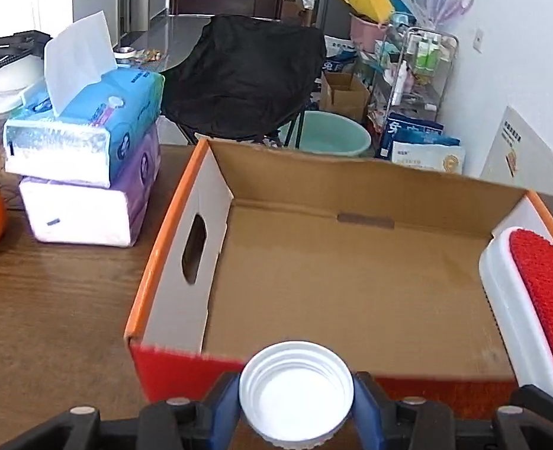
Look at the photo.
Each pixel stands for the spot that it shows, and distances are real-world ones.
As the crow flies, the spot at (273, 34) to the spot at (131, 20) is 2.53 metres.
The spot at (264, 325) appears at a camera distance of 0.32 metres.
The spot at (93, 130) is farther from the camera than the spot at (196, 383) by 0.08 metres.
